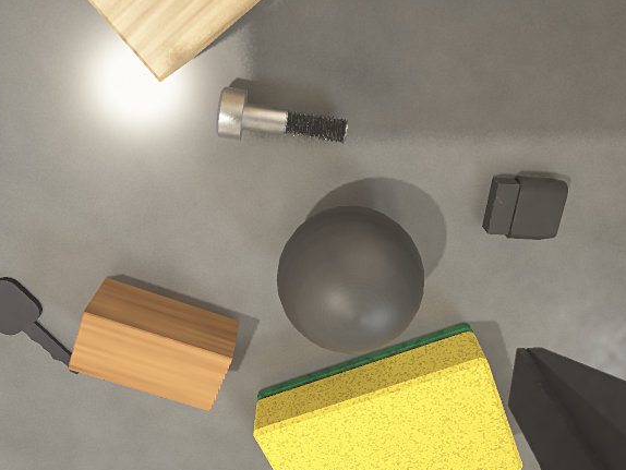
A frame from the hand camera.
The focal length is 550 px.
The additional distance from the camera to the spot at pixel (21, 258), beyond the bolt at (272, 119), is 0.038 meters.
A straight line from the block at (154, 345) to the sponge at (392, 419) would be 0.108 meters long.
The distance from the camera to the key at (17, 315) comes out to 0.250 meters.
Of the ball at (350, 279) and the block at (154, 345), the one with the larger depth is the block.
